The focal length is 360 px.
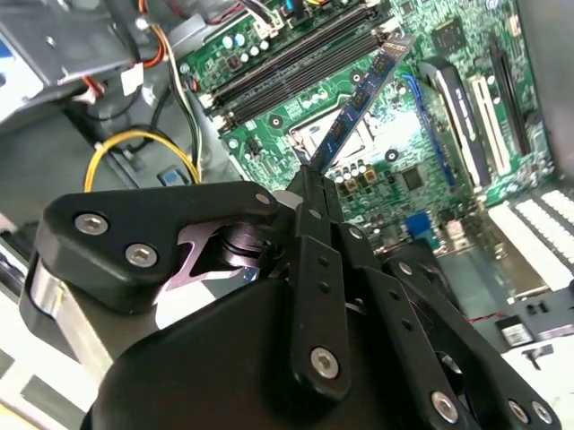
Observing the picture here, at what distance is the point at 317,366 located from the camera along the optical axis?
0.208 ft

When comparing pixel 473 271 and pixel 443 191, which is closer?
pixel 473 271

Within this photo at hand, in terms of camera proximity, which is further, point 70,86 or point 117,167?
point 117,167

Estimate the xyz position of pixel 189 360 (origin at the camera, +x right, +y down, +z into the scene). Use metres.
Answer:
(-0.017, 0.026, 0.061)

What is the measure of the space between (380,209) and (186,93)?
205 mm

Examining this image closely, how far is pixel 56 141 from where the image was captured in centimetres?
30.4

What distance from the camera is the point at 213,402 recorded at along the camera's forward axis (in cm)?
5.7

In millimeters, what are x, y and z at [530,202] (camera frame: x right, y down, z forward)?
(216, -8, 310)

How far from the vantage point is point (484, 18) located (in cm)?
25.6

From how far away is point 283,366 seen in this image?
64 mm

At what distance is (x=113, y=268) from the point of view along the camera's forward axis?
68mm

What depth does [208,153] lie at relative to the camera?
335 millimetres

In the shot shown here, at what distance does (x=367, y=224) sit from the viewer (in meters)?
0.351

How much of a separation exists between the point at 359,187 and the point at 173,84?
185mm

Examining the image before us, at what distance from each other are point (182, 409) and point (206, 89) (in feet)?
0.917

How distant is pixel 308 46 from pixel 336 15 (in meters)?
0.029

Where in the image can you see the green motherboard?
[430,134]

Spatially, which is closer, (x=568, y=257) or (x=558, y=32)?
(x=558, y=32)
